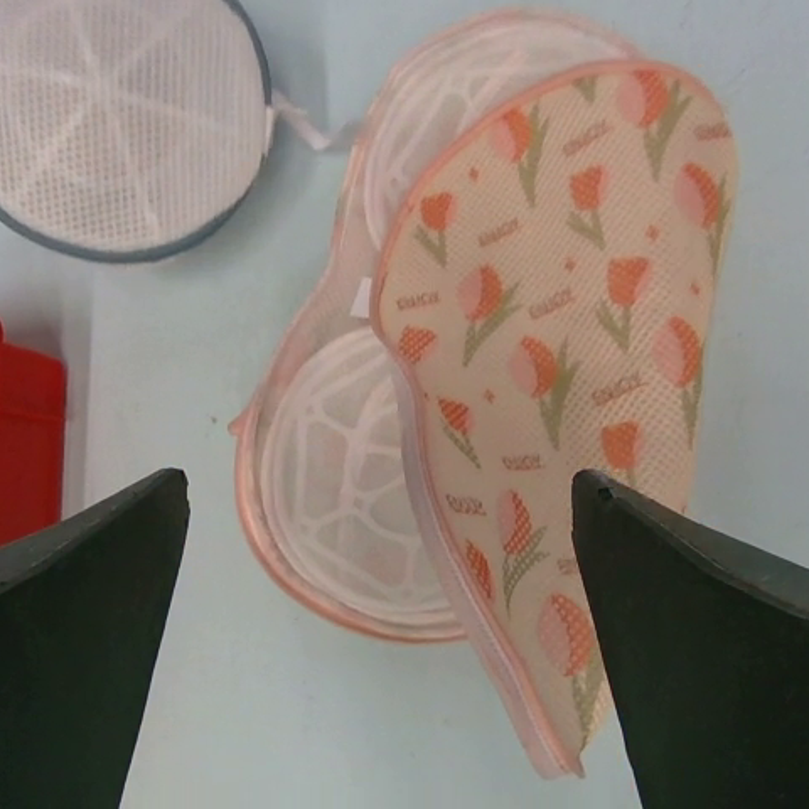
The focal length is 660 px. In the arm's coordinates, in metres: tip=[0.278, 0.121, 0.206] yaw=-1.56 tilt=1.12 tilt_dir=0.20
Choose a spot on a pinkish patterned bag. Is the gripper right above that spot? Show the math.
Pinkish patterned bag: at (380, 481)
Spot straight below the gripper: (474, 503)
Gap right in the picture ≈ -0.070 m
Gap up in the picture ≈ 0.018 m
Picture right, in the arm's axes = (cos(yaw), sin(yaw)) = (cos(-1.56), sin(-1.56)) = (0.011, -1.000)
Picture up, in the arm's axes = (-sin(yaw), cos(yaw)) = (1.000, 0.011)
Move = gap right · picture right + gap up · picture up = -0.070 · (0.011, -1.000) + 0.018 · (1.000, 0.011) = (0.017, 0.070) m
New position = tip + move = (0.278, 0.121) + (0.017, 0.070) = (0.295, 0.191) m
Length of the move = √(0.017² + 0.070²) = 0.072 m
Lined up (within 0.02 m)? 0.072 ≥ 0.02, so no
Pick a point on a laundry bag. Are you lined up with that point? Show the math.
Laundry bag: at (560, 321)
Spot straight below the gripper: (474, 503)
Gap right in the picture ≈ 0.028 m
Gap up in the picture ≈ 0.085 m
Picture right, in the arm's axes = (cos(yaw), sin(yaw)) = (cos(-1.56), sin(-1.56)) = (0.011, -1.000)
Picture up, in the arm's axes = (-sin(yaw), cos(yaw)) = (1.000, 0.011)
Move = gap right · picture right + gap up · picture up = 0.028 · (0.011, -1.000) + 0.085 · (1.000, 0.011) = (0.085, -0.027) m
New position = tip + move = (0.278, 0.121) + (0.085, -0.027) = (0.363, 0.094) m
Length of the move = √(0.085² + (-0.027)²) = 0.089 m
Lined up (within 0.02 m)? 0.089 ≥ 0.02, so no
